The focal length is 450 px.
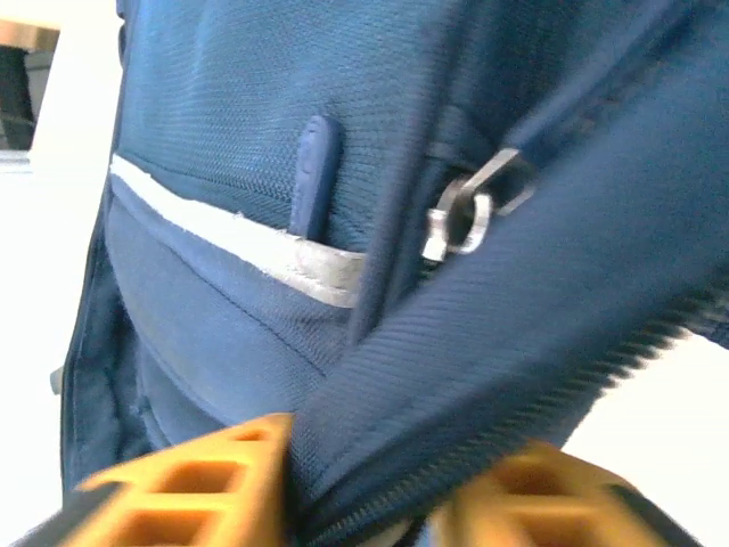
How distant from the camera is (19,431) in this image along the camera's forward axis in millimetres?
628

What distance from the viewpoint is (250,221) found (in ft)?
0.39

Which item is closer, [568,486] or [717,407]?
[568,486]

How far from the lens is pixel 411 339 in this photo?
0.06m

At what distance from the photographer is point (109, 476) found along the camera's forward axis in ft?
0.22

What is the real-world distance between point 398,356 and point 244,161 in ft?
0.28

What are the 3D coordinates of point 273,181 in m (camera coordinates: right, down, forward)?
(-0.022, -0.022, 0.113)

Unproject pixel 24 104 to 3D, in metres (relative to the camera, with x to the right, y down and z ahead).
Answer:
(-1.681, -0.829, 2.216)

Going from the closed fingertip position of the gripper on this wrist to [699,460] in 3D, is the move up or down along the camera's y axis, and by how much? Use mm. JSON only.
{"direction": "down", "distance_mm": 27}

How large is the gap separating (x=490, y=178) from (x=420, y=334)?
0.096 ft

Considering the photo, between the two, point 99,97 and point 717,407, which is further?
point 99,97

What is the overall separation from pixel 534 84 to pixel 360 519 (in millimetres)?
74

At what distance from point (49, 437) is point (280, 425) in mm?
747

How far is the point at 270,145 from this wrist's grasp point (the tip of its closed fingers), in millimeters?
74

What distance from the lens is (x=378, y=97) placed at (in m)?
0.09

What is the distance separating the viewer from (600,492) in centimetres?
6.1

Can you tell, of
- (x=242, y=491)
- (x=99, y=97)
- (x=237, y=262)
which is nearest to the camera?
(x=242, y=491)

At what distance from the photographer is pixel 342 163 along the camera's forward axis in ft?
0.32

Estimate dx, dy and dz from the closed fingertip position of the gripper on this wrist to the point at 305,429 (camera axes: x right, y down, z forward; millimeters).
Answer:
(-10, -8, -21)

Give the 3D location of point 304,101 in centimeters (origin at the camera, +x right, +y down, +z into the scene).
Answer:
(-1.4, -4.0, 10.6)

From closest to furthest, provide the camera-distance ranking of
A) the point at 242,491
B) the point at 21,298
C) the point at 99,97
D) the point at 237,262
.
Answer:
the point at 242,491 < the point at 237,262 < the point at 99,97 < the point at 21,298

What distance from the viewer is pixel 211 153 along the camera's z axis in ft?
0.46

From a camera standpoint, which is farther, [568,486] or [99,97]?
[99,97]

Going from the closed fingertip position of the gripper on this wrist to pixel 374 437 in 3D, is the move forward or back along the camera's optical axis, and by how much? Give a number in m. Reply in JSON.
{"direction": "back", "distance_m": 0.032}

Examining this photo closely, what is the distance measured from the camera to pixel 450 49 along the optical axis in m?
0.08

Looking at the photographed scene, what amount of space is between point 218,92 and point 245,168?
3.5 centimetres

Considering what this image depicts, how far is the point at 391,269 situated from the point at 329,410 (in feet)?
0.09
